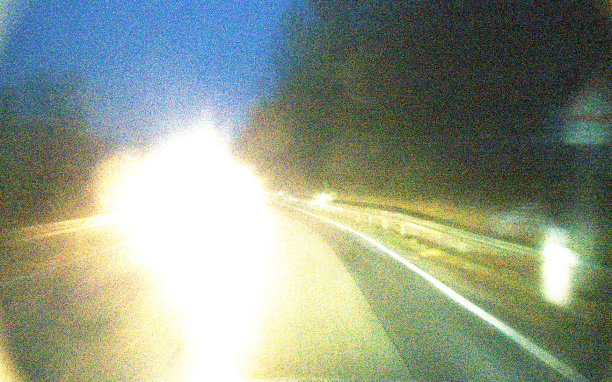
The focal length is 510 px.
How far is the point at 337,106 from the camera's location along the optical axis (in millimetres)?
39734

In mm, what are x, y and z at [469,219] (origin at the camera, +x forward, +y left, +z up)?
(16855, -5181, -975)

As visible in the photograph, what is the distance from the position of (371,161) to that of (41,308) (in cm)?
2927

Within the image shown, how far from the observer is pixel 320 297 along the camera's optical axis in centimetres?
749

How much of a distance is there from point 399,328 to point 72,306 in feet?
15.0

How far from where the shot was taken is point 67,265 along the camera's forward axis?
11.0 m

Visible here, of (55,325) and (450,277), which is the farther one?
(450,277)

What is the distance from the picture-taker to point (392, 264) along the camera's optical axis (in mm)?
10803

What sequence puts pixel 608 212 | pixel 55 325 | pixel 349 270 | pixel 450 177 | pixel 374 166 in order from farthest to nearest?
1. pixel 374 166
2. pixel 450 177
3. pixel 608 212
4. pixel 349 270
5. pixel 55 325

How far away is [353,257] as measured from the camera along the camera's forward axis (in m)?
12.3

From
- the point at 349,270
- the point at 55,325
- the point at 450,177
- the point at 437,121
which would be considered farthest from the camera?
the point at 437,121

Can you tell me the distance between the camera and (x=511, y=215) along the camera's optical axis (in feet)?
50.0

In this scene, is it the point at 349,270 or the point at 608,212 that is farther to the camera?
the point at 608,212

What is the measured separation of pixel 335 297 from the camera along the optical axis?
764cm

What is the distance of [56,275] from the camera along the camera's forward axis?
10.3 m

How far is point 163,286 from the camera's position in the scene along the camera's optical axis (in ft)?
26.5

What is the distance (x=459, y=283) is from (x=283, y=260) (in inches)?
162

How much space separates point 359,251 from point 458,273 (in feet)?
13.5

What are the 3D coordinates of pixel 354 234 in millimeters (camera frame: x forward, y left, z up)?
(18679, -1586, -1622)

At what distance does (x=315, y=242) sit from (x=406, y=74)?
14.1 m

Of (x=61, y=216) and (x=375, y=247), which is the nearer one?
(x=375, y=247)

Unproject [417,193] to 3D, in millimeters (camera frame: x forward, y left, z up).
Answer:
(22639, -4668, -243)

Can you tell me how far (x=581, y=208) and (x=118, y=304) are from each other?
1168 cm
